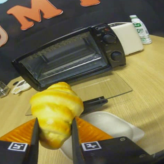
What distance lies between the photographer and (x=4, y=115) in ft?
1.319

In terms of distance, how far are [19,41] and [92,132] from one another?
0.939 m

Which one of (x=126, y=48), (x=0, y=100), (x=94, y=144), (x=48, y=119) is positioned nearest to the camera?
(x=94, y=144)

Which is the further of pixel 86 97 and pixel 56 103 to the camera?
pixel 86 97

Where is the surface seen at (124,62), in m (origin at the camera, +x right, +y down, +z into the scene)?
(0.147, -0.072, 0.349)

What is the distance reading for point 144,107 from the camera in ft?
0.662

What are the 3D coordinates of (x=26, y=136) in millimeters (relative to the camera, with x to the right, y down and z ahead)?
(-49, 61, 84)

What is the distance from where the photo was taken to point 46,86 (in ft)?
1.353

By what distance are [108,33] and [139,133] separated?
28.3 cm

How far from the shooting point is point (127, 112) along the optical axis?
0.696 feet

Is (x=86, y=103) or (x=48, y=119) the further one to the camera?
(x=86, y=103)

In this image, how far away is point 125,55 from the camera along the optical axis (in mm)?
415

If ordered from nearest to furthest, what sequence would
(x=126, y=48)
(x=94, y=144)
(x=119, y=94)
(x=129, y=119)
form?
1. (x=94, y=144)
2. (x=129, y=119)
3. (x=119, y=94)
4. (x=126, y=48)

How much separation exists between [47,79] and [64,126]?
0.318 m

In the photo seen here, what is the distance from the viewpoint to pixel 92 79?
0.374 metres

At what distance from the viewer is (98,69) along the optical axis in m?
0.363

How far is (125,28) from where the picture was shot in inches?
13.51

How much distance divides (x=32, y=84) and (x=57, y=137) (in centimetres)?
32.5

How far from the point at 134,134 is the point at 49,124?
15.1cm

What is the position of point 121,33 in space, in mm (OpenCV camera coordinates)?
(156, -194, 355)

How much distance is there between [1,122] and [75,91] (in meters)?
0.366

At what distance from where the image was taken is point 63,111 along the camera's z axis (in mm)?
126

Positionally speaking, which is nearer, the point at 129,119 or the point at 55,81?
the point at 129,119
